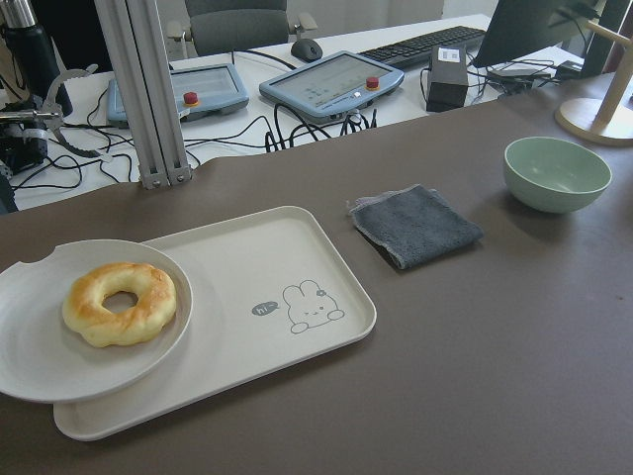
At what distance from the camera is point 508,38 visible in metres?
0.876

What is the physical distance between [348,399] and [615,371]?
0.953 feet

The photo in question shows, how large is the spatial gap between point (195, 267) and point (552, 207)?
48.7 cm

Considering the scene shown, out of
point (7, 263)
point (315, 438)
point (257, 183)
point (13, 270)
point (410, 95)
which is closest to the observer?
point (315, 438)

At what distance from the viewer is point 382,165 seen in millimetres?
730

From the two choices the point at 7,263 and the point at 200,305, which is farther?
the point at 7,263

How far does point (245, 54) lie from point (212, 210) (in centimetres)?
74.6

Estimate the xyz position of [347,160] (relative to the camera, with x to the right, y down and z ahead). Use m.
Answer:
(0.049, -0.126, 0.732)

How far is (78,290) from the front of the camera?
18.27 inches

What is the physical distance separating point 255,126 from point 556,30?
2.088ft

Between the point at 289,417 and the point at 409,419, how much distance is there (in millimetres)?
114

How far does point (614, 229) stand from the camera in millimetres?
651

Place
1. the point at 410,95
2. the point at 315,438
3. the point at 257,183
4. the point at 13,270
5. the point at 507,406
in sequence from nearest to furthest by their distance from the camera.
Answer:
the point at 315,438 → the point at 507,406 → the point at 13,270 → the point at 257,183 → the point at 410,95

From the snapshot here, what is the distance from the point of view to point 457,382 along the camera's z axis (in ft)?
1.532

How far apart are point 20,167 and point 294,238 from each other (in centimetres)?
56.4

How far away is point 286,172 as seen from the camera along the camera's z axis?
2.293 ft

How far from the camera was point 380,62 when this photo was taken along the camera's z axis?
3.764 feet

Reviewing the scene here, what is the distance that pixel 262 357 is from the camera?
466 millimetres

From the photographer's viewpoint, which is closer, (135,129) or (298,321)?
(298,321)

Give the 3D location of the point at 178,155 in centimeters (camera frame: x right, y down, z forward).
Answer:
(-19.2, -11.7, 63.8)

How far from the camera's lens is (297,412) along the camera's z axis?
0.432 meters

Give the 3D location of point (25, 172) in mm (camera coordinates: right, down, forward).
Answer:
(-521, -120, 819)

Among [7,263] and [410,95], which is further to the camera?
[410,95]
